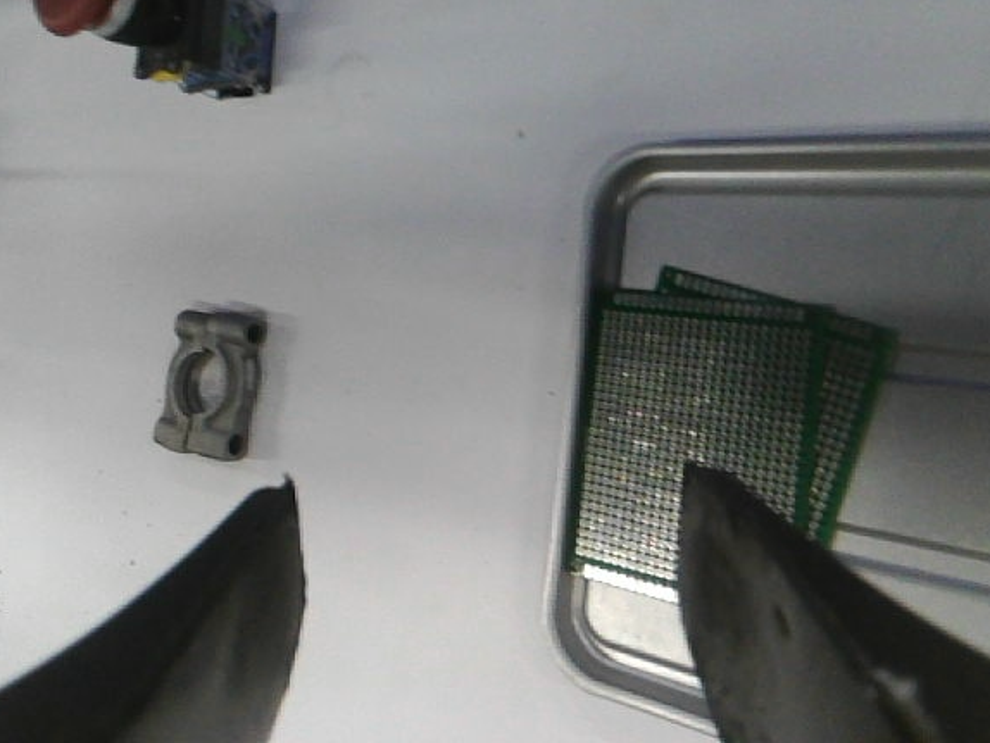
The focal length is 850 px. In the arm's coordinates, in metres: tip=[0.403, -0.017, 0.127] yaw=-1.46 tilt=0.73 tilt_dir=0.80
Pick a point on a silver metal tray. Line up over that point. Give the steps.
Silver metal tray: at (904, 233)
Going straight down, the gripper lands at: (727, 502)
Gap right in the picture ≈ 0.047 m
Gap up in the picture ≈ 0.063 m
Picture right, in the arm's axes = (cos(yaw), sin(yaw)) = (cos(-1.46), sin(-1.46)) = (0.111, -0.994)
Picture up, in the arm's axes = (-sin(yaw), cos(yaw)) = (0.994, 0.111)
Move = gap right * picture right + gap up * picture up = 0.047 * (0.111, -0.994) + 0.063 * (0.994, 0.111) = (0.068, -0.040) m
New position = tip + move = (0.403, -0.017) + (0.068, -0.040) = (0.471, -0.057) m
Distance to move = sqrt(0.068^2 + (-0.040)^2) = 0.079 m
Lined up to begin with (within 0.02 m)? 0.079 >= 0.02, so no
